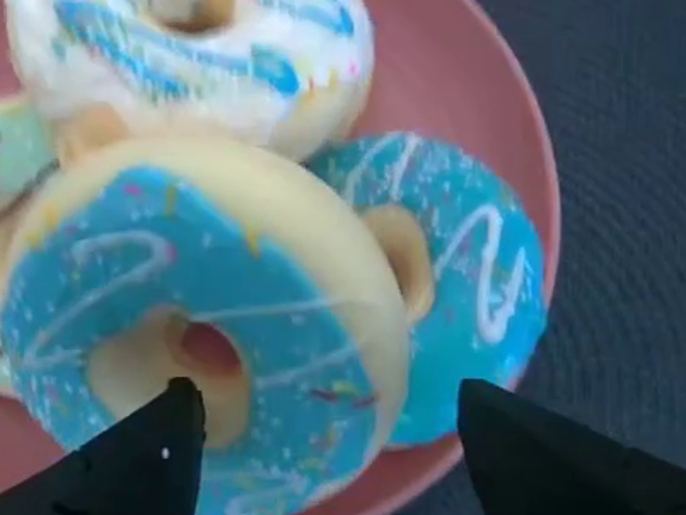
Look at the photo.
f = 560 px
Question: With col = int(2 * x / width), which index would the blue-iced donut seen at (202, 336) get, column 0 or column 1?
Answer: Column 0.

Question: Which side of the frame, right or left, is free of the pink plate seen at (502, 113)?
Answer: Left.

